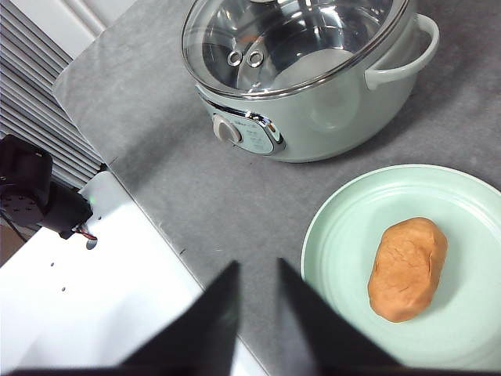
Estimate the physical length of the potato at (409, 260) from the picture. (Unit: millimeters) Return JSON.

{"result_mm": 90}

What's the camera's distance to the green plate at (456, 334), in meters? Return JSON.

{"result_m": 0.294}

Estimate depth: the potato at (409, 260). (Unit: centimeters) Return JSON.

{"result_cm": 28.8}

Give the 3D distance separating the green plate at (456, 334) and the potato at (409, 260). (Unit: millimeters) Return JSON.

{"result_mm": 76}

